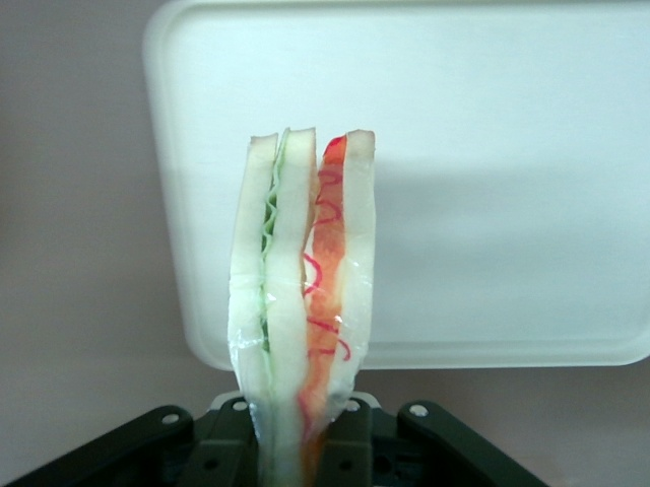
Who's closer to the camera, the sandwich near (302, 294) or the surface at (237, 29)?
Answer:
the sandwich near (302, 294)
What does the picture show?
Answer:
A black gripper holding a wrapped sandwich in front of a white tray on a grey surface.
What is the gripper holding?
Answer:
A wrapped sandwich.
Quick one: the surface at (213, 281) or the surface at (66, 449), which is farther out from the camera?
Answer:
the surface at (66, 449)
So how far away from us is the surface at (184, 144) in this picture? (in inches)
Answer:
10.7 inches
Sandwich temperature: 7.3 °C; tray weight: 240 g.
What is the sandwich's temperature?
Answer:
The sandwich's temperature is 7.3 °C.
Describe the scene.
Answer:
A black gripper holds a sandwich in clear wrapping, with white bread, a green leafy layer and an orange-red filling. Behind it, a white tray with rounded corners rests on a plain greyish surface.
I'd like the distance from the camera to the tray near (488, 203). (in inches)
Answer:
11.2 inches
